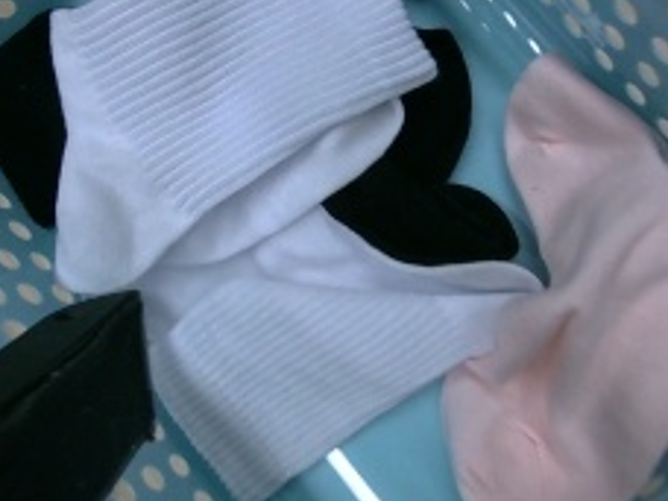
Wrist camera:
(1) If I'm looking through this camera, how far away is the spot at (57, 294)?
Solution: 23.4 cm
(2) checking depth order, the spot at (24, 306) or the pink sock at (613, 329) nearer the camera?
Solution: the pink sock at (613, 329)
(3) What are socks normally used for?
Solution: They are worn on the feet to keep them warm and comfortable.
(4) How far apart are the spot at (525, 19) and the pink sock at (613, 329) in real space, point to point?
Solution: 11.6 cm
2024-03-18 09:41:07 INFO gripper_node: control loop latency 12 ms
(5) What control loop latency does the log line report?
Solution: 12 ms
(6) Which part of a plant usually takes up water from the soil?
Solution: The roots usually take up water from the soil.
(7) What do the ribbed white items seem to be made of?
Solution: They seem to be made of soft knitted fabric.
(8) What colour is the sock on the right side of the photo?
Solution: It is pale pink.
(9) How far is the spot at (643, 476) from me, looking through this camera?
Solution: 16.3 cm
